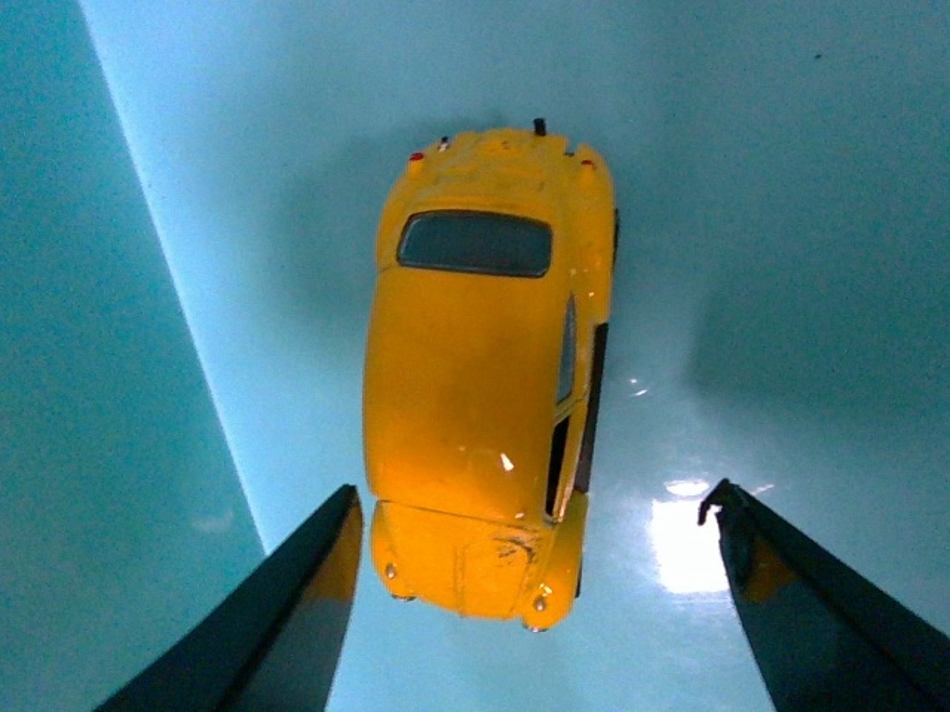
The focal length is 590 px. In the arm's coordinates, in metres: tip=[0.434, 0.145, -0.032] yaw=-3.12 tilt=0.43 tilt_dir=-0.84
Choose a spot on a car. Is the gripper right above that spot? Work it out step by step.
Car: pixel (486, 341)
Going straight down, the gripper lands at: (526, 489)
Error right in the picture: about -0.006 m
Error up in the picture: about 0.026 m
Picture right, in the arm's axes = (cos(yaw), sin(yaw)) = (cos(-3.12), sin(-3.12)) = (-1.000, -0.022)
Picture up, in the arm's axes = (-sin(yaw), cos(yaw)) = (0.022, -1.000)
Move = error right * picture right + error up * picture up = -0.006 * (-1.000, -0.022) + 0.026 * (0.022, -1.000) = (0.007, -0.026) m
Goal = tip + move = (0.434, 0.145) + (0.007, -0.026) = (0.441, 0.119) m
Distance to move = sqrt(0.007^2 + (-0.026)^2) = 0.027 m
Lined up (within 0.02 m)? 0.027 >= 0.02, so no
